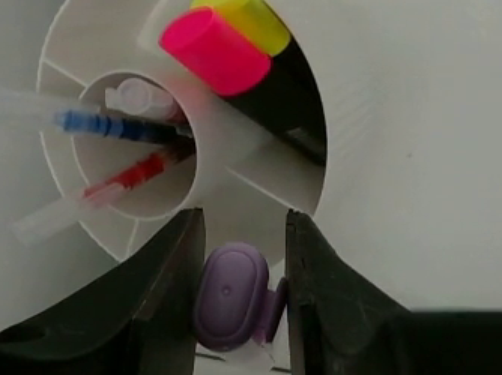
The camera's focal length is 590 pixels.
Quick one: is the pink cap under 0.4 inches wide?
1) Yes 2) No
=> 2
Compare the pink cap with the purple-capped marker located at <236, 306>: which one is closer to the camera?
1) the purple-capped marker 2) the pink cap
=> 1
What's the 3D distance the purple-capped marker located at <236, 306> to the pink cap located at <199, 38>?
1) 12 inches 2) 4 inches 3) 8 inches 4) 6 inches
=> 2
